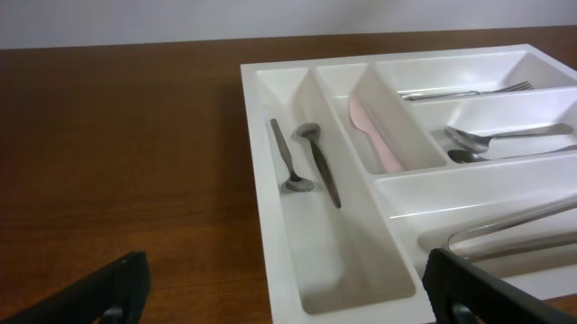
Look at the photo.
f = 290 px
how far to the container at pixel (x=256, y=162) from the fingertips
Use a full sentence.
The distance from the fingertips to the container at pixel (x=256, y=162) is 0.168 meters.
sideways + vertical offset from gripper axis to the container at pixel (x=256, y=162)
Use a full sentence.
To line the gripper up with the container at pixel (x=256, y=162) in its own frame, it should move 0.028 meters to the left and 0.041 meters down.
